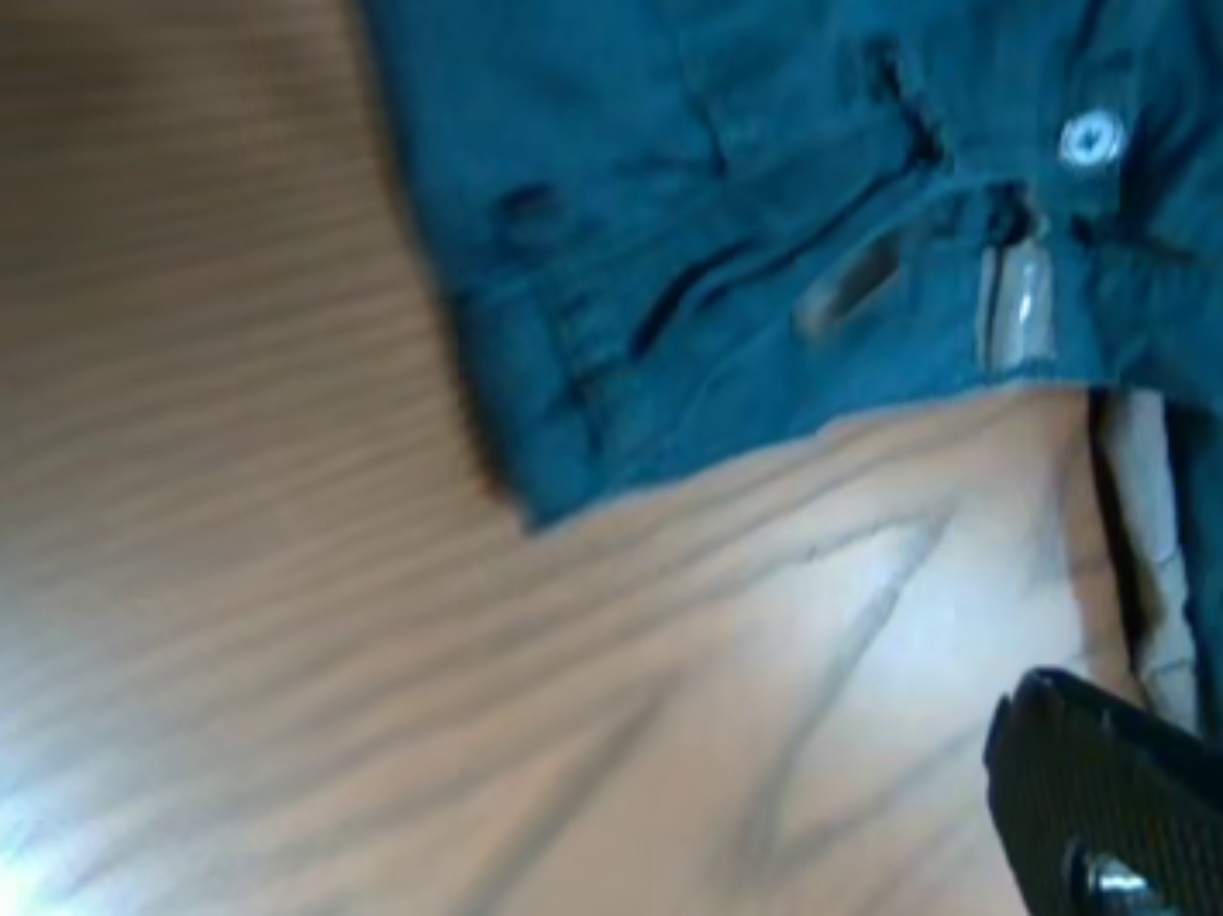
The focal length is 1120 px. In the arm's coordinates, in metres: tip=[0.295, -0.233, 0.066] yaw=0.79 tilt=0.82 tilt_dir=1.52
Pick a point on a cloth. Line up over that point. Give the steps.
Cloth: pixel (966, 56)
Spot straight below the gripper: (114, 602)
Offset right in the picture ≈ 0.204 m
Offset up in the picture ≈ 0.115 m
Picture right, in the arm's axes = (cos(yaw), sin(yaw)) = (cos(0.79), sin(0.79)) = (0.704, 0.710)
Picture up, in the arm's axes = (-sin(yaw), cos(yaw)) = (-0.710, 0.704)
Move = offset right × picture right + offset up × picture up = 0.204 × (0.704, 0.710) + 0.115 × (-0.710, 0.704) = (0.062, 0.226) m
Goal = tip + move = (0.295, -0.233) + (0.062, 0.226) = (0.357, -0.007) m
Distance to move = √(0.062² + 0.226²) = 0.234 m
Lined up before moving (within 0.02 m)? 0.234 ≥ 0.02, so no
